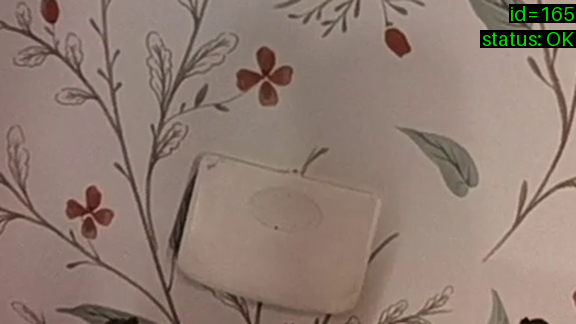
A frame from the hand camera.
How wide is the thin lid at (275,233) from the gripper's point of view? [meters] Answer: 0.051 meters
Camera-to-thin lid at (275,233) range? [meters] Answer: 0.131 meters
